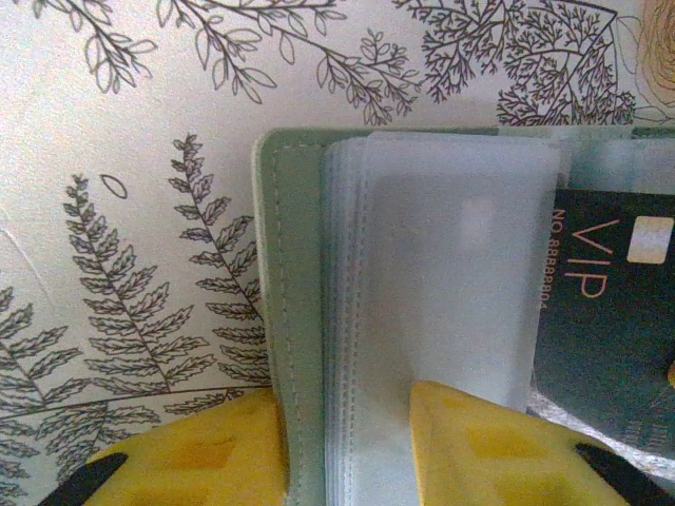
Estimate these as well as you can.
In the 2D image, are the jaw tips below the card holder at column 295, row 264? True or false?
true
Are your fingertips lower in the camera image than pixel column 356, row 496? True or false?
false
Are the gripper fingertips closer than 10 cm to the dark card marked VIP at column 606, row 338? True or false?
true
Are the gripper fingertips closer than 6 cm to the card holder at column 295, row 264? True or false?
true
